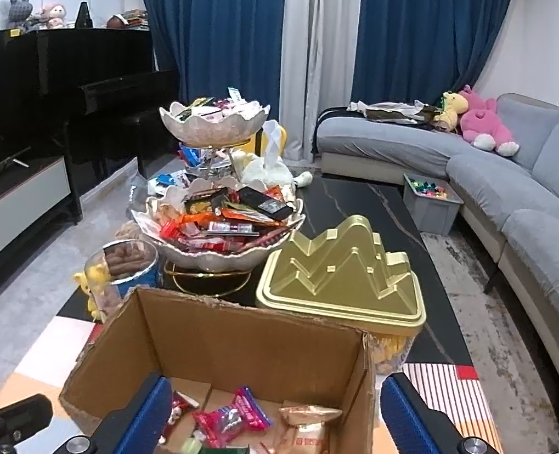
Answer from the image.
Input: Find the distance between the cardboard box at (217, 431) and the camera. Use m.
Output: about 0.301 m
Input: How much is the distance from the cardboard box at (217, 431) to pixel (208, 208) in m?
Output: about 0.398 m
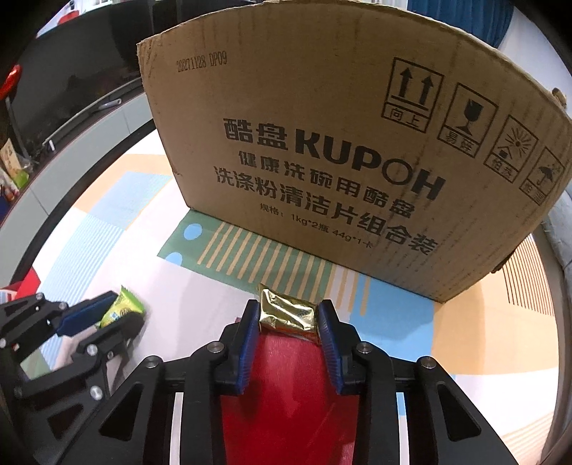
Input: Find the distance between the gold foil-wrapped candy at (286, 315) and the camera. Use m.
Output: about 0.120 m
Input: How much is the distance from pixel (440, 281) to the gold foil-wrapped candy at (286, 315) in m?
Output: about 0.100 m
